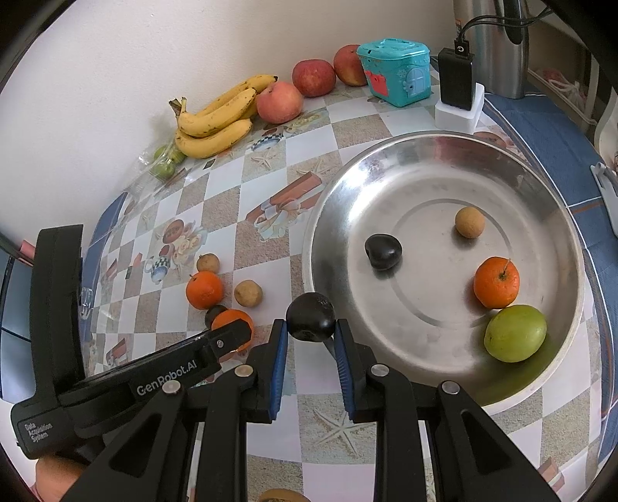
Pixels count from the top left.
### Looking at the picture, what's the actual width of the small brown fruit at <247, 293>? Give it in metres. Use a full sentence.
A grasp on the small brown fruit at <247, 293> requires a jaw opening of about 0.025 metres.

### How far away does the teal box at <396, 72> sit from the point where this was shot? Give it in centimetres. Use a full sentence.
From where the picture was taken, the teal box at <396, 72> is about 20.1 centimetres away.

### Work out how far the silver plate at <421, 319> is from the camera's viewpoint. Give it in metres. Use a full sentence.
The silver plate at <421, 319> lies at roughly 0.158 metres from the camera.

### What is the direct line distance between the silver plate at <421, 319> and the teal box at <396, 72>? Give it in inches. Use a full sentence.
The actual distance between the silver plate at <421, 319> and the teal box at <396, 72> is close to 11.0 inches.

